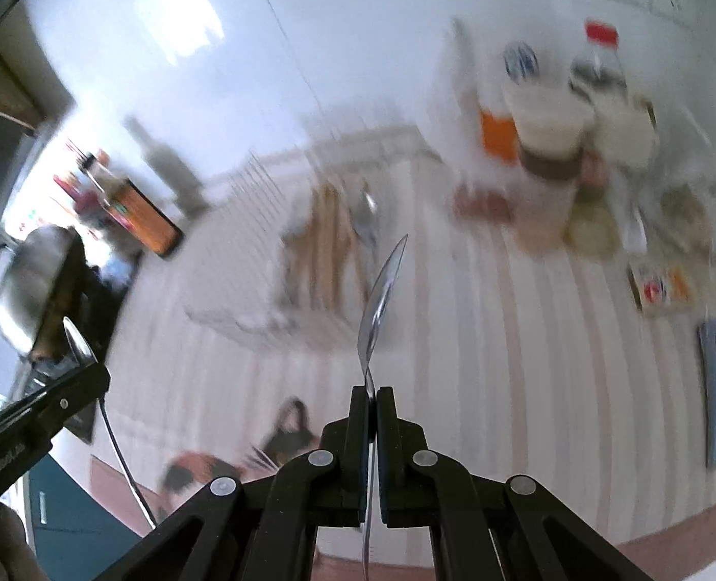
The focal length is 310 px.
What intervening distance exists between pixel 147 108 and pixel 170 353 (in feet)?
1.224

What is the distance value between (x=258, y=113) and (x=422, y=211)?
26.5cm

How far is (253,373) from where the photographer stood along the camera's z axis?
32.7 cm

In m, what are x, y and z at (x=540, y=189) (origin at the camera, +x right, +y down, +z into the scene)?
(0.153, -0.089, 0.227)

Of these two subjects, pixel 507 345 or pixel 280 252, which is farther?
pixel 280 252

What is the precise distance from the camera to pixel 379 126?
15.38 inches

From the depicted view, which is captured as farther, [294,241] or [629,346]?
[294,241]

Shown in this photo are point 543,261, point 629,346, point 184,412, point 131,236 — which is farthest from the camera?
point 131,236

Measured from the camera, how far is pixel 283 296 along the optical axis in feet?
1.197

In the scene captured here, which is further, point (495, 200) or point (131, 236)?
point (131, 236)

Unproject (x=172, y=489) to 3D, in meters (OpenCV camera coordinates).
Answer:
(-0.234, 0.237, 0.280)

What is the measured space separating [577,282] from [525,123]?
0.176m

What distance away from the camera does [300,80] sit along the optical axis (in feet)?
1.087

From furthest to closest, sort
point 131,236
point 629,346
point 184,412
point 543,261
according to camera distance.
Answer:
point 131,236
point 184,412
point 543,261
point 629,346

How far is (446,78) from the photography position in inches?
10.29

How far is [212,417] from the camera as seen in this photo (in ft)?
1.029

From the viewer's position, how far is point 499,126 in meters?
0.283

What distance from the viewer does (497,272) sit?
0.988 ft

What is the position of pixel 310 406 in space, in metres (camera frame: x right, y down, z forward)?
(-0.048, 0.112, 0.290)

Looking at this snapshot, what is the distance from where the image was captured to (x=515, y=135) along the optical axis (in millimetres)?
288

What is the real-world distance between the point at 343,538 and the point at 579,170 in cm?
37.8

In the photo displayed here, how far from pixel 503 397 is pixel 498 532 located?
0.687ft

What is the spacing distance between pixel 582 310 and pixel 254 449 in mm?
359
